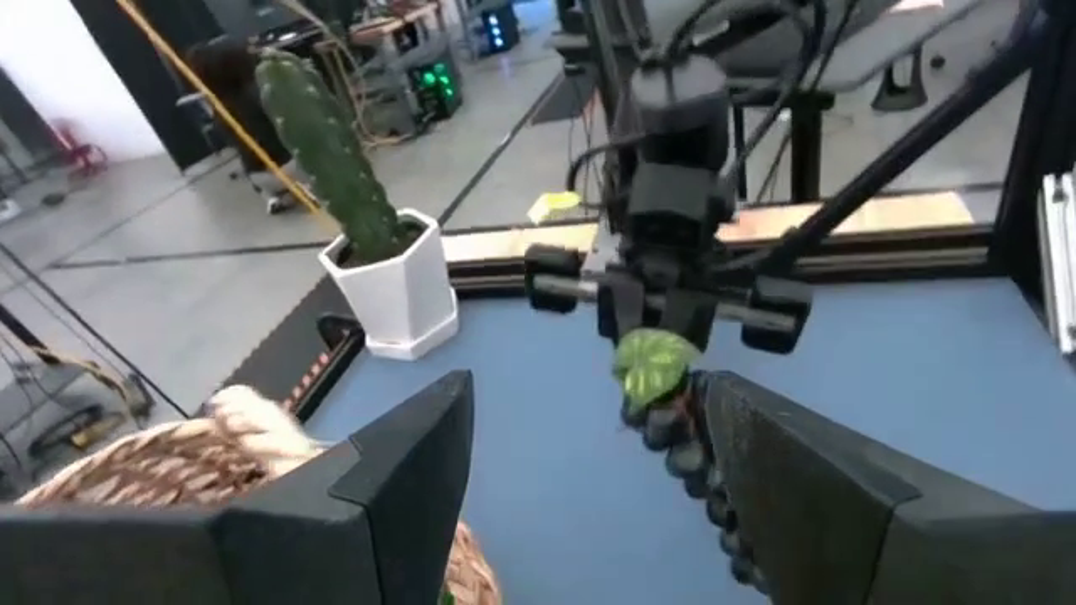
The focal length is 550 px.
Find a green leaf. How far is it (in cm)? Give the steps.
Location: (656, 352)
Edge pixels: (626, 393), (671, 332)
Size in pixels = √((671 − 626)² + (393 − 332)²) = 76 px
Real size ≈ 4.5 cm
Depth = focal length × real size / size in pixels = 550 × 4.5 / 76 = 32.6 cm
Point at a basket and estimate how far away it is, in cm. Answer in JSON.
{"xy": [195, 461], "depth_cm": 31.3}
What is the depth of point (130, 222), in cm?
455.2
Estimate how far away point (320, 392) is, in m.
0.65
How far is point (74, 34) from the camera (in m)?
4.65
